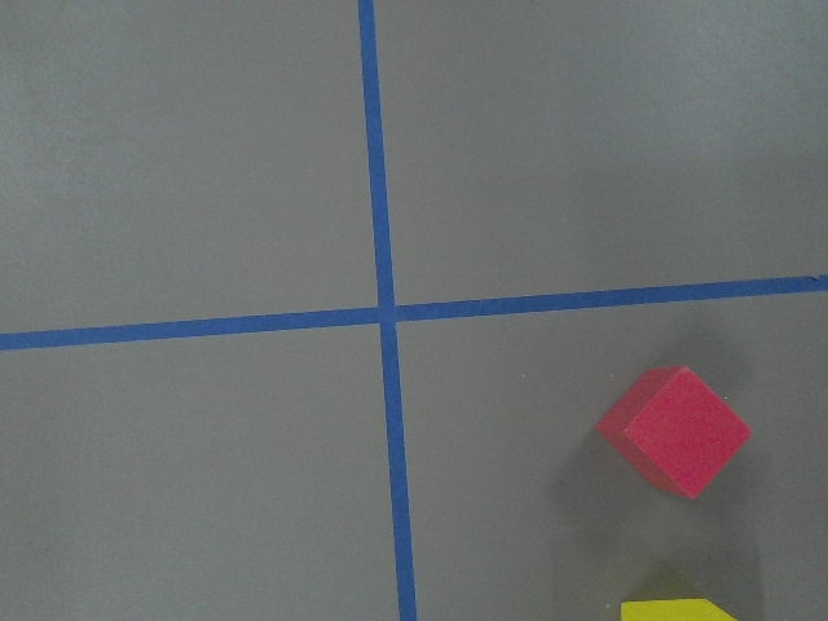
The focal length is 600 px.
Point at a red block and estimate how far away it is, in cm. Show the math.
Position in the image: (670, 426)
Opposite edges: (631, 388), (718, 471)
Apparent size = sqrt((718 - 631)^2 + (471 - 388)^2) = 120 px
Physical size: about 6.3 cm
Depth = focal length * physical size / apparent size = 600 * 6.3 / 120 = 31.5 cm
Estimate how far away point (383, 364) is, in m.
0.366
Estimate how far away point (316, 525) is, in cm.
35.5
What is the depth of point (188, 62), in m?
0.385
